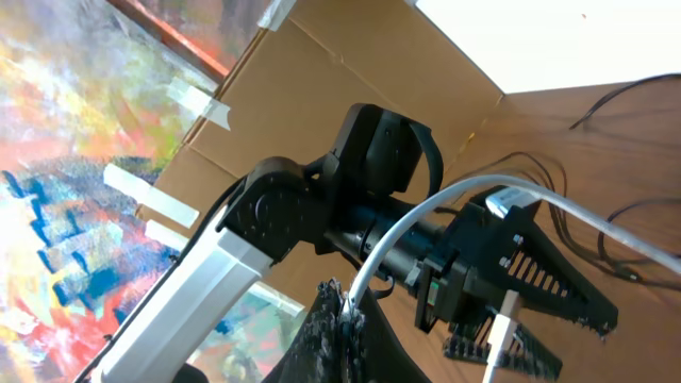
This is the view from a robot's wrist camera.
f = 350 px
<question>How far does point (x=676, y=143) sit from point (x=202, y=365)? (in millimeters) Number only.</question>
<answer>1116</answer>
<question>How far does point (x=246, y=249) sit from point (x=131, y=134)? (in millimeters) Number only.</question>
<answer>693</answer>
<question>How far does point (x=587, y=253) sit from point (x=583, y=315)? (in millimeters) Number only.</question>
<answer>398</answer>
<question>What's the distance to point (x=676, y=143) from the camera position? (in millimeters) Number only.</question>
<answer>498</answer>
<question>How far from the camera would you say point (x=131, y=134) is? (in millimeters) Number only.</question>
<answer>790</answer>
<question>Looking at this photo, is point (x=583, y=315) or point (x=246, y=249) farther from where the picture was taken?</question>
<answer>point (x=246, y=249)</answer>
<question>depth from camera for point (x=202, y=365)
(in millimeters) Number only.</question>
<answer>943</answer>
